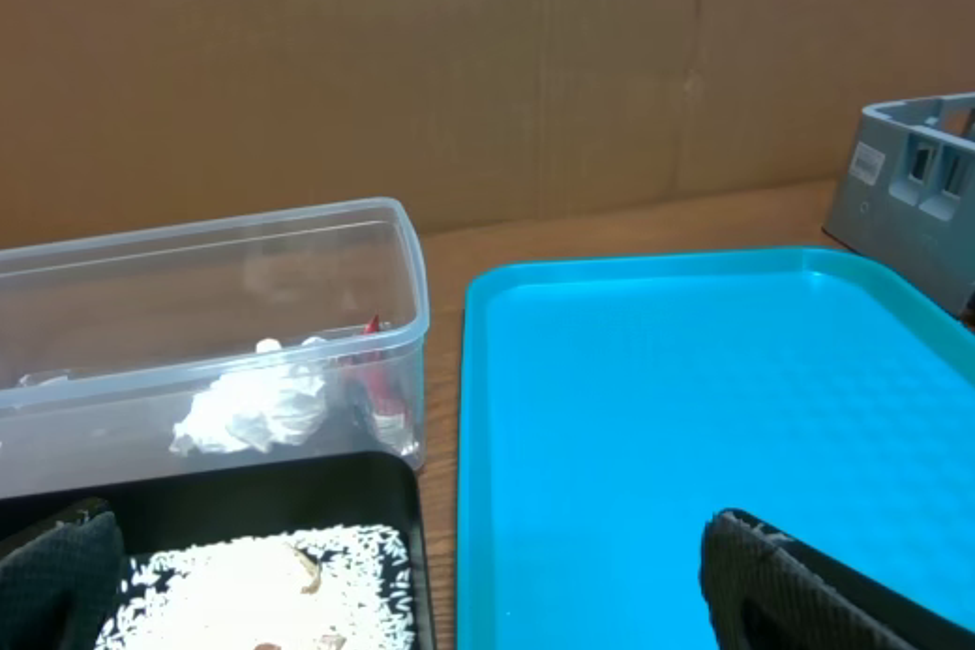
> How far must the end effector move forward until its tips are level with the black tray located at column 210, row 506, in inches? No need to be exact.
6 in from the fingertips.
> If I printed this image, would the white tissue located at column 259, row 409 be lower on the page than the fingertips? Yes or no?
No.
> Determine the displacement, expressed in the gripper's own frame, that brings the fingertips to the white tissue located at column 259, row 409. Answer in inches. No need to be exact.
Move 3 in left, 4 in down and 7 in forward.
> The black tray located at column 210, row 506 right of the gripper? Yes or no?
No.
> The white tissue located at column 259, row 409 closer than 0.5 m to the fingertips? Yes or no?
Yes.
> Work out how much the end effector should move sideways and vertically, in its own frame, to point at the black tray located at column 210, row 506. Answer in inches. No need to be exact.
To center the black tray located at column 210, row 506 on the tool axis, the gripper moves 4 in left and 5 in down.
